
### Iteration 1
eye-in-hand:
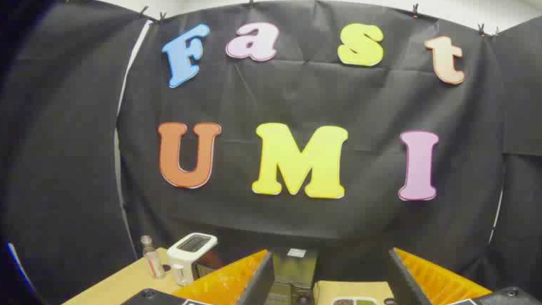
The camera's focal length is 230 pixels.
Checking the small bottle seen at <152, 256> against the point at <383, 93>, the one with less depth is the small bottle seen at <152, 256>.
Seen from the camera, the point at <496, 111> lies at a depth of 61.0 cm.

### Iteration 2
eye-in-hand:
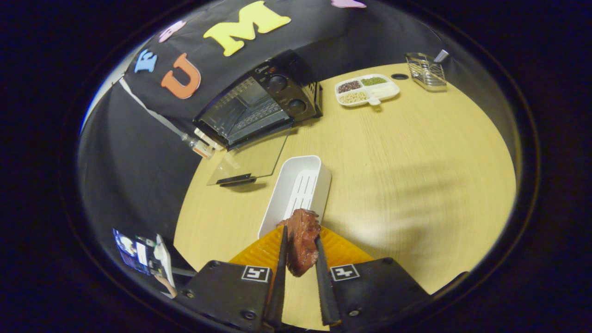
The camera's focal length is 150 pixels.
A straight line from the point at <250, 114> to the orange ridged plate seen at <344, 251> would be 53.9 cm long.

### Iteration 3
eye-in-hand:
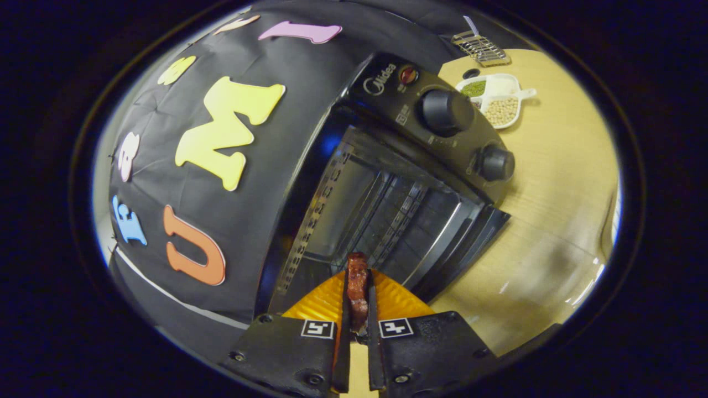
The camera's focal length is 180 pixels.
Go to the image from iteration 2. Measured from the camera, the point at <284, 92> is 26.9 cm away.

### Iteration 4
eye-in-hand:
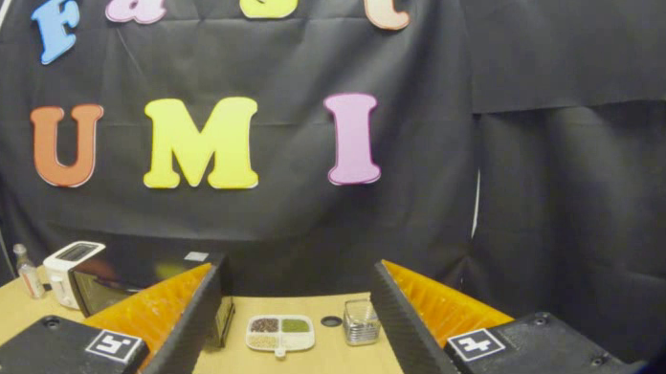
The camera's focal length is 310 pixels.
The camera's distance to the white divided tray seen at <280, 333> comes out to 65.3 cm.
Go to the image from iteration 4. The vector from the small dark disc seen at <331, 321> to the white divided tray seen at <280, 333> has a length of 13.9 cm.
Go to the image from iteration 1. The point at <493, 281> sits 44.2 cm from the camera.
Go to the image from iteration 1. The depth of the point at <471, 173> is 64.8 cm.
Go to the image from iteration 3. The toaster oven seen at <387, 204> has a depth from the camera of 27.7 cm.
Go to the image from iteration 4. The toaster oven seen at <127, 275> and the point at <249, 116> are 61.3 cm apart.
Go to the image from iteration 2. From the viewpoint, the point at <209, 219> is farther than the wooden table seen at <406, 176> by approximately 18.9 cm.
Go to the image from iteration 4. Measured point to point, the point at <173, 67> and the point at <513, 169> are 110.7 cm apart.
